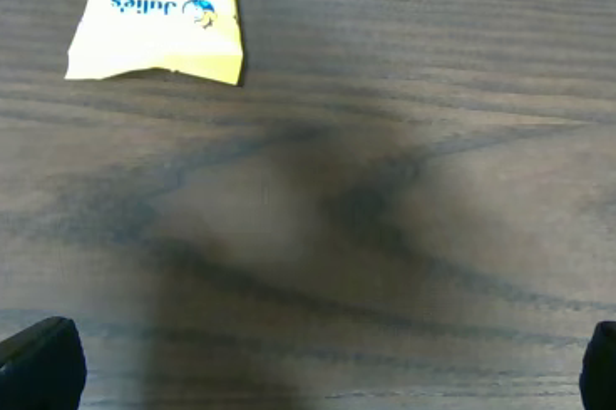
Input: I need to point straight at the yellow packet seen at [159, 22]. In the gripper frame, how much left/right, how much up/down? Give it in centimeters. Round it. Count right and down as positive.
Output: [-6, -3]
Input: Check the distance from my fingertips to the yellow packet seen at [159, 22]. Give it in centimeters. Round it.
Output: 15
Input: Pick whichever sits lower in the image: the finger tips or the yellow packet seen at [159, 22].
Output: the finger tips
